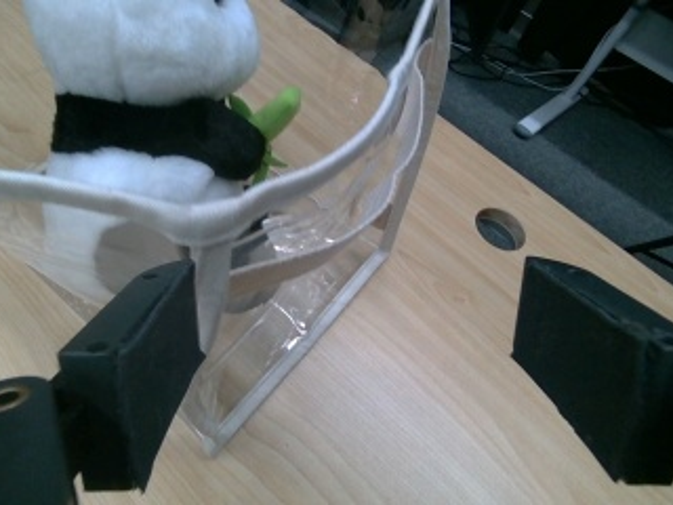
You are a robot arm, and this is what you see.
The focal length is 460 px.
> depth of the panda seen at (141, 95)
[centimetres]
approx. 20.2 cm
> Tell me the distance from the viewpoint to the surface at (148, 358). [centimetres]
approx. 7.1 cm
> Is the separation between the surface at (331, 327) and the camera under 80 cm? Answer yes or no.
yes
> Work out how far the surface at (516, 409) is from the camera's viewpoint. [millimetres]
approx. 329 mm
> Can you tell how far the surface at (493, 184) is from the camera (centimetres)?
approx. 46.2 cm
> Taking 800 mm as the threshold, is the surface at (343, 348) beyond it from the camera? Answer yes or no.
no
